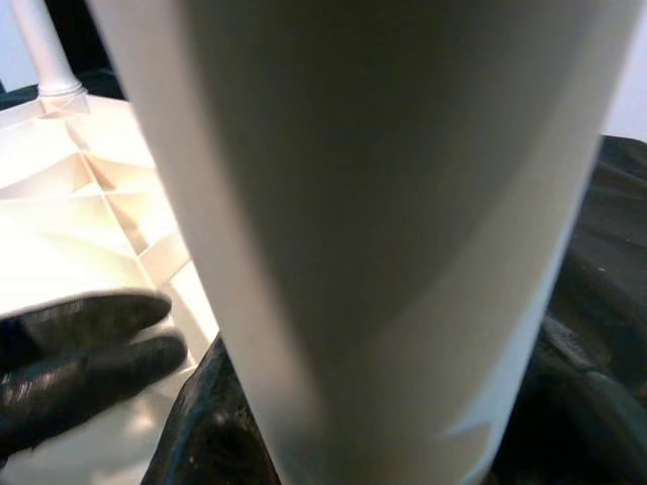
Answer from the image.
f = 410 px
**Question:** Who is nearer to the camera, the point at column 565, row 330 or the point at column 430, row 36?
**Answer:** The point at column 430, row 36, it seems.

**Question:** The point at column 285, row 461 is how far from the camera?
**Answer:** Looks like 6.2 cm.

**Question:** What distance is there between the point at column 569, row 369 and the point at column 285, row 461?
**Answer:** Roughly 4.5 cm.

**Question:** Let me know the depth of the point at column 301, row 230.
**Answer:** Close to 4.8 cm.

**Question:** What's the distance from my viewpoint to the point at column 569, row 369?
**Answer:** 6.1 cm from the camera.

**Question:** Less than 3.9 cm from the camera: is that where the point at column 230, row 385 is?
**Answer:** no

